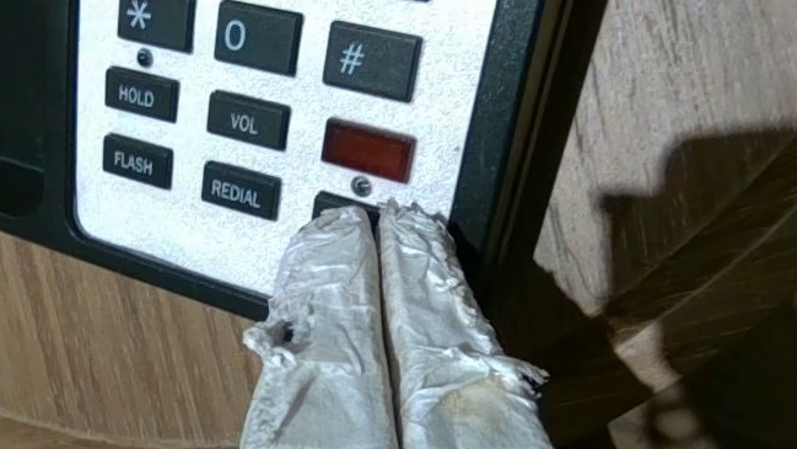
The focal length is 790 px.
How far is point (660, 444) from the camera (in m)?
0.721
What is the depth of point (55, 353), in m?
0.211
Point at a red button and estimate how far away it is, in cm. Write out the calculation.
Position in the image: (369, 150)
Edges: (325, 140), (412, 161)
Size in the image = √((412 - 325)² + (161 - 140)²) = 89 px
Actual size ≈ 1.5 cm
Depth = focal length · actual size / size in the image = 790 · 1.5 / 89 = 13.3 cm
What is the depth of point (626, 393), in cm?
14.6
